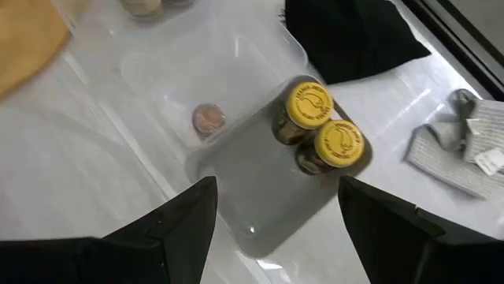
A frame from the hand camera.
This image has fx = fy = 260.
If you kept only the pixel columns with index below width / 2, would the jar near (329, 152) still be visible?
no
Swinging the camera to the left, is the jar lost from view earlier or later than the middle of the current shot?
earlier
